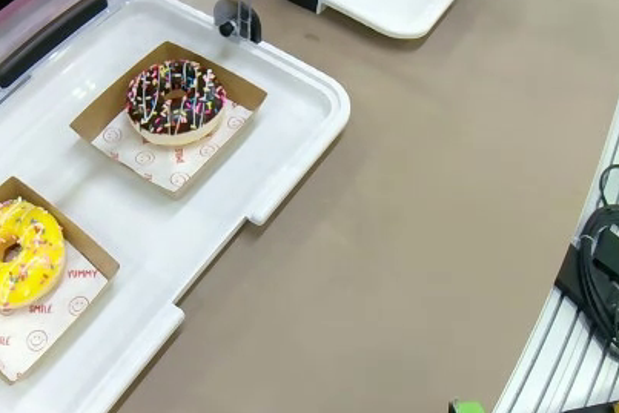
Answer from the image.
Prompt: Sorting detections by x descending, would the chocolate donut at (175, 100) come after or before an object sitting exactly at the image centre?
Response: after

Prompt: Which direction of camera yaw, left or right, would take the yellow donut at (8, 284) farther from the middle of the image?
Response: right

Prompt: If the picture were rotated 90 degrees to the right, would the chocolate donut at (175, 100) sit above or below the yellow donut at (8, 284)?
Response: below

Prompt: Moving the white tray at (162, 238) the least distance sideways to touch a side border, which border, left or right, would it touch?
Response: left

